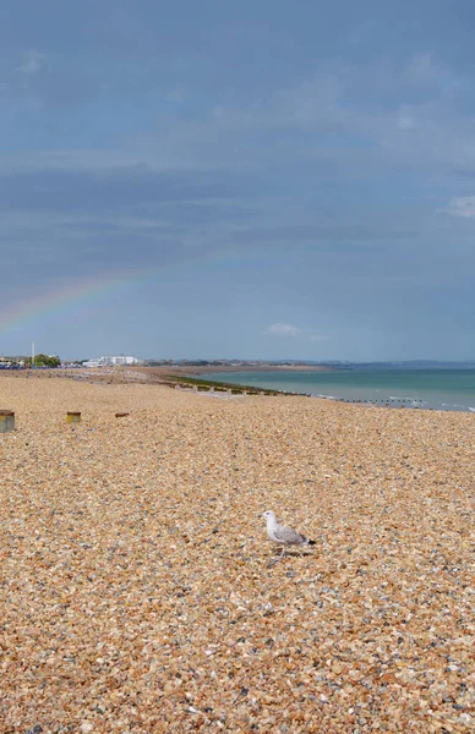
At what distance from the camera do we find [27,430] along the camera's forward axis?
760 inches

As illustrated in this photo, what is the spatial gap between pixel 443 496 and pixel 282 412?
10468 millimetres

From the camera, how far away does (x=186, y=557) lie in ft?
27.5

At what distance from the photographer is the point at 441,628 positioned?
627cm

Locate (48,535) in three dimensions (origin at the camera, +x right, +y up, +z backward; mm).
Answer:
(-3031, -2698, -9211)

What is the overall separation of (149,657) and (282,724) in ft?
5.26

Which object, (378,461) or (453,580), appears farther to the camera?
(378,461)

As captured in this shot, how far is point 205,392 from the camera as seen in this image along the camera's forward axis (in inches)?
2336

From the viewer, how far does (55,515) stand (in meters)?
10.2

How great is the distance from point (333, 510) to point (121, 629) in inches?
206

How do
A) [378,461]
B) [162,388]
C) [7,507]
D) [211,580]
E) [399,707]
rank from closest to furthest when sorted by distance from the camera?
[399,707]
[211,580]
[7,507]
[378,461]
[162,388]

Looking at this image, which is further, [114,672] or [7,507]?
[7,507]

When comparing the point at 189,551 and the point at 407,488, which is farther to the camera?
the point at 407,488

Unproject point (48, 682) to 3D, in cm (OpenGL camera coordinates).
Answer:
(-181, -301, -550)

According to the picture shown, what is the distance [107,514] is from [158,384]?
58.2 meters

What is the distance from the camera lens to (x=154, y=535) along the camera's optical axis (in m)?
9.30

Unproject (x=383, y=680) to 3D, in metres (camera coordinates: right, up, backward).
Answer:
(1.38, -2.96, -5.41)

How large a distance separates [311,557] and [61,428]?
13.1 metres

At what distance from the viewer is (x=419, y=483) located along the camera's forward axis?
12.7 m

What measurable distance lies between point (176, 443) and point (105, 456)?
2348 millimetres

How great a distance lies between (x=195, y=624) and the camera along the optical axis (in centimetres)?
648

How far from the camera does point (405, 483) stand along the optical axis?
41.7 feet

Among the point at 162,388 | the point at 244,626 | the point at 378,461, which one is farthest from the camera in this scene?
the point at 162,388
